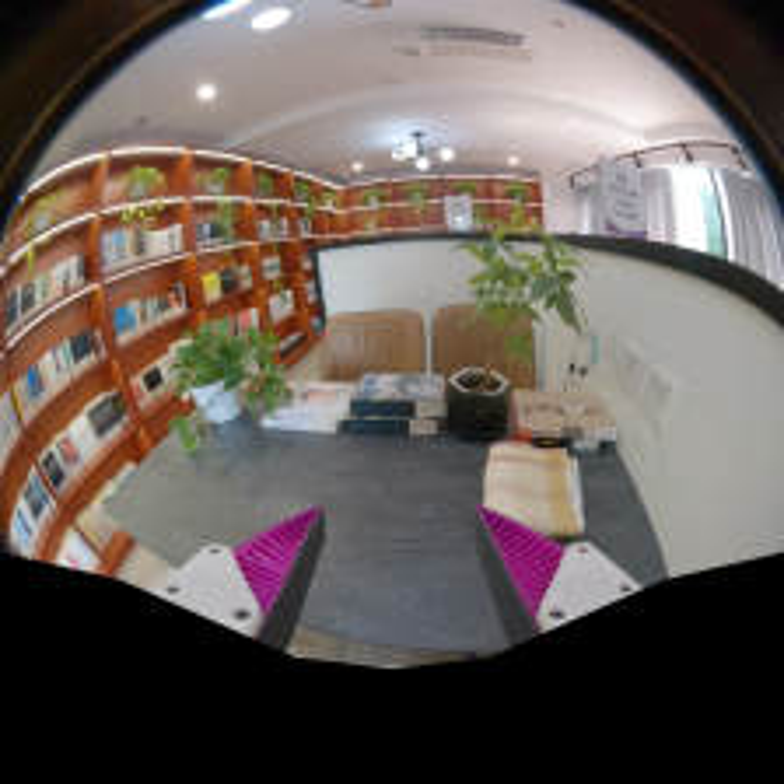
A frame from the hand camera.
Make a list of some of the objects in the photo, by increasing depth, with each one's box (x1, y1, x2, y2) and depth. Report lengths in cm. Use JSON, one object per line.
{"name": "black plant pot", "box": [448, 368, 511, 441], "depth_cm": 61.1}
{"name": "book", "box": [511, 388, 620, 441], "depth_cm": 61.9}
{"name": "book", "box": [350, 374, 448, 420], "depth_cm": 66.1}
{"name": "book", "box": [340, 416, 441, 434], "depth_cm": 70.0}
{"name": "green potted plant", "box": [168, 318, 290, 452], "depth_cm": 72.3}
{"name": "book", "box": [262, 382, 357, 434], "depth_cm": 73.9}
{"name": "white plant pot", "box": [192, 382, 245, 424], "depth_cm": 77.1}
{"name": "brown leather chair", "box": [430, 304, 536, 388], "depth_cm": 116.9}
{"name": "brown leather chair", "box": [318, 308, 424, 382], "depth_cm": 119.9}
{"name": "green potted plant", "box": [196, 168, 234, 196], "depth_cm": 176.9}
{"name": "green potted plant", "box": [256, 172, 276, 196], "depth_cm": 236.2}
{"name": "green potted plant", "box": [504, 182, 528, 206], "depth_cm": 379.8}
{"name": "green potted plant", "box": [406, 182, 430, 220], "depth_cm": 414.1}

